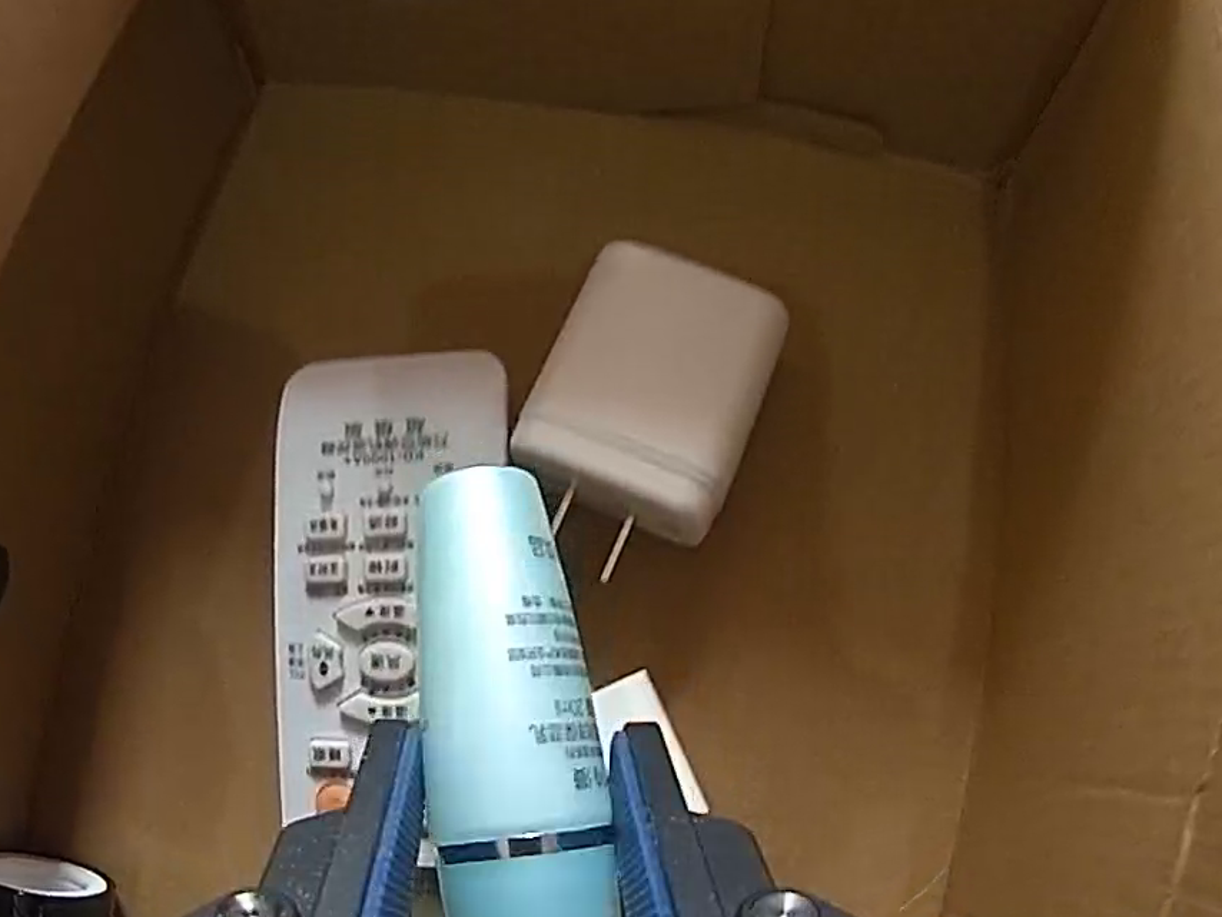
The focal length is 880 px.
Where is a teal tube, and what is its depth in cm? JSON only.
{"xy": [514, 764], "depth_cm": 11.0}
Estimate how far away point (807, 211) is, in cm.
19.9
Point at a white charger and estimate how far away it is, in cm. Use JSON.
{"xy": [641, 409], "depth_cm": 16.2}
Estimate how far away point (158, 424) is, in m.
0.203
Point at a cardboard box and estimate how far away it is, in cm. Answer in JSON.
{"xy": [331, 40], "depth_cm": 20.5}
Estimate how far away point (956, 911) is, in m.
0.151
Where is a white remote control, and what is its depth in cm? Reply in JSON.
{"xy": [371, 428], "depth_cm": 17.1}
